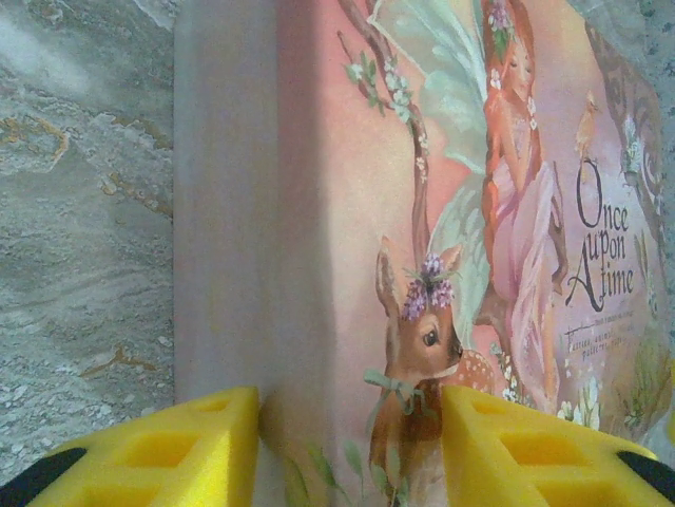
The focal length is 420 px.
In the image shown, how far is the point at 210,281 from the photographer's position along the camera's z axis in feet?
0.37

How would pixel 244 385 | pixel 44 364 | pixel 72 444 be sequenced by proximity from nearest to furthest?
pixel 72 444
pixel 244 385
pixel 44 364

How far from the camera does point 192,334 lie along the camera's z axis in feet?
0.40

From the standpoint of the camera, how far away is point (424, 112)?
0.09 metres

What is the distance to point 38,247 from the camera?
11.5cm

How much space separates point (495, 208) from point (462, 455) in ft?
0.21

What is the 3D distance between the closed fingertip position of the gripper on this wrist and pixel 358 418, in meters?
0.02

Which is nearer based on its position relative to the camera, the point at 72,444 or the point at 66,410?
the point at 72,444

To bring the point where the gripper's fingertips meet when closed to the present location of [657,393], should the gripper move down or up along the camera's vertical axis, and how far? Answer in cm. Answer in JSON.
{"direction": "down", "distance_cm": 3.5}

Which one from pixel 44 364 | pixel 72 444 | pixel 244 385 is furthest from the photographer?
pixel 44 364

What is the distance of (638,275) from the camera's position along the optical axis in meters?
0.20

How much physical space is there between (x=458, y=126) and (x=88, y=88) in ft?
0.36

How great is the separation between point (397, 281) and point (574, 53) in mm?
130

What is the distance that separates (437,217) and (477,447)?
4.8 centimetres

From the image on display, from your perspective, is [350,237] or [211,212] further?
[211,212]

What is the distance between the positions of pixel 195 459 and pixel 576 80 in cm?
17.2

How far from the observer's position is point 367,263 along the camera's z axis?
0.08 meters

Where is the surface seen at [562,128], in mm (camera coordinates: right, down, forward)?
(77, -44, 144)

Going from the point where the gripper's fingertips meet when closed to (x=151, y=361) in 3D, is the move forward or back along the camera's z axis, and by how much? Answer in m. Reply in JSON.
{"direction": "forward", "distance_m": 0.041}

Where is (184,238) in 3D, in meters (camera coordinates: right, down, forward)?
(-0.049, -0.005, 0.129)

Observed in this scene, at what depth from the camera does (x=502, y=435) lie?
0.228ft

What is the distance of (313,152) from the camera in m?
0.08

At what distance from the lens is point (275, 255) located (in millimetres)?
84

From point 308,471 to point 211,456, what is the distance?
0.068 ft

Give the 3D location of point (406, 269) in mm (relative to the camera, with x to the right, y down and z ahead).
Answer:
(13, 3, 86)

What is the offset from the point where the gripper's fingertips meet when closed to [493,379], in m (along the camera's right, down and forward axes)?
(0.038, -0.002, 0.016)

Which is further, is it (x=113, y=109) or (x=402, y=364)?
(x=113, y=109)
